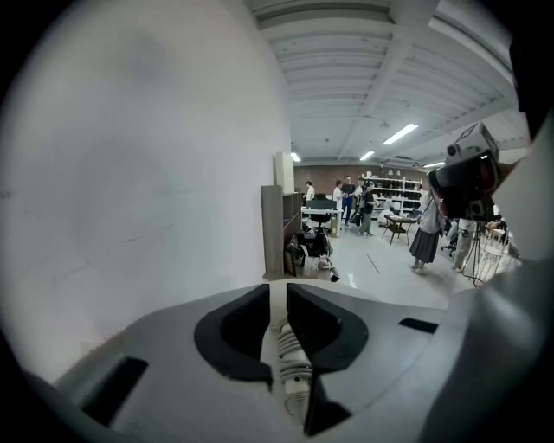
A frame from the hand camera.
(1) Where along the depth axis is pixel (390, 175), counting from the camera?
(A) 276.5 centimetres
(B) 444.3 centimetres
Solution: B
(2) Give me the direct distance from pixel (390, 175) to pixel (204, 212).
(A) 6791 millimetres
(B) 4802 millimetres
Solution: A
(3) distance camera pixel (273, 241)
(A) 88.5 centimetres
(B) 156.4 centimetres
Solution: A
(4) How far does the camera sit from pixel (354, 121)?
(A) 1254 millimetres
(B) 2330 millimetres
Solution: B
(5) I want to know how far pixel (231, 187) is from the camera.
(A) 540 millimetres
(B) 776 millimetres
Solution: A
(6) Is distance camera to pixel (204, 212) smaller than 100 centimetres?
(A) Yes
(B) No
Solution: A
